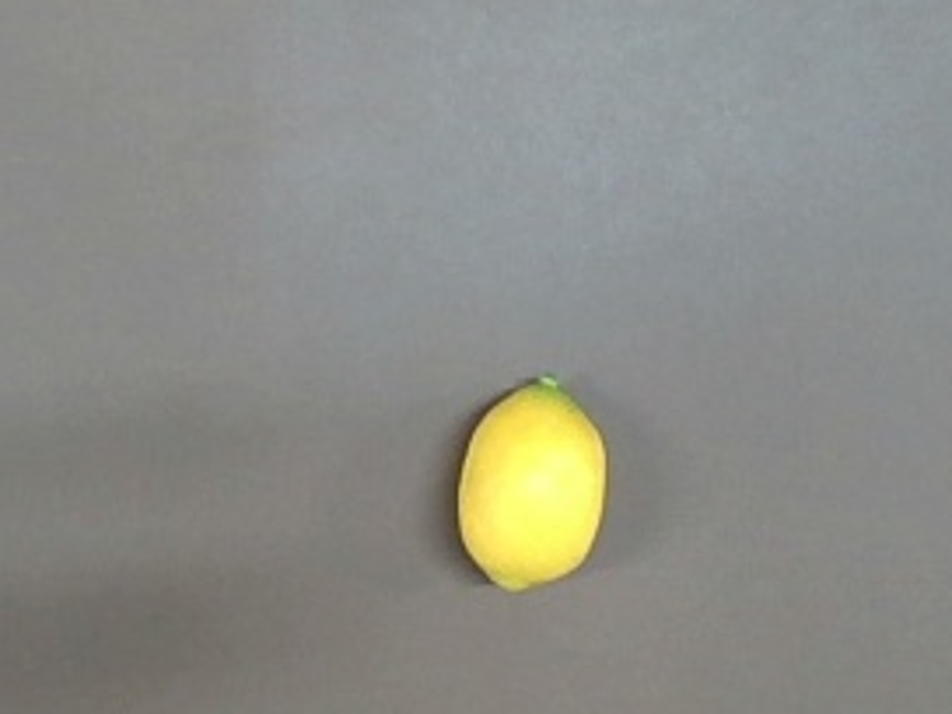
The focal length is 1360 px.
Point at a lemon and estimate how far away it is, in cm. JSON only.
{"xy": [533, 484], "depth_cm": 57.9}
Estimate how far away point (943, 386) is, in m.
0.636
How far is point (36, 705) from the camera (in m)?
0.639
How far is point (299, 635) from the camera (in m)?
0.639
